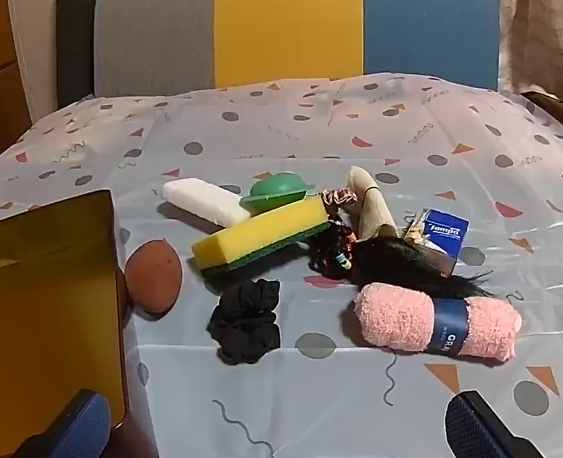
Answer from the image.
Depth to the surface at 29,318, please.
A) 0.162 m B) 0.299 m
B

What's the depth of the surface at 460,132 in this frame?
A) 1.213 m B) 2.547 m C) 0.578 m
C

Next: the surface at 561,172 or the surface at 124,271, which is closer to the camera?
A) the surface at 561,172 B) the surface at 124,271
B

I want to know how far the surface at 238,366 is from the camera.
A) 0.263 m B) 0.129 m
A

